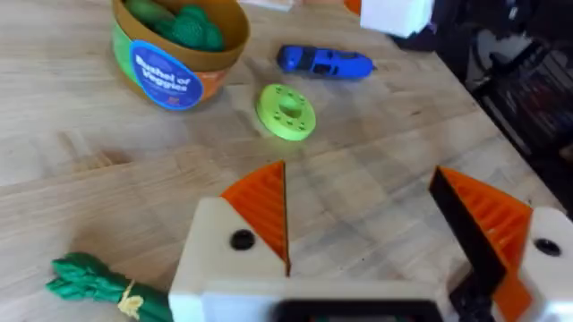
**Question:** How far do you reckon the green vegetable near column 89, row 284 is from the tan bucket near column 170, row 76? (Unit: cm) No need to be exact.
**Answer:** 20 centimetres

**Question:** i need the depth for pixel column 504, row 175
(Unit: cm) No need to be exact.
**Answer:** 73 centimetres

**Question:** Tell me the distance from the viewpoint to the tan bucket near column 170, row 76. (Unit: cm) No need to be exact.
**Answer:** 32 centimetres

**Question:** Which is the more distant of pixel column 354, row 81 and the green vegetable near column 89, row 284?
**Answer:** Pixel column 354, row 81

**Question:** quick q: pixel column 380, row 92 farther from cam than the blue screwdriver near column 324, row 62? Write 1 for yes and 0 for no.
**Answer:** 1

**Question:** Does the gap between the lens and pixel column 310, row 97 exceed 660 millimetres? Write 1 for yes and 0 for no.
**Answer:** 0

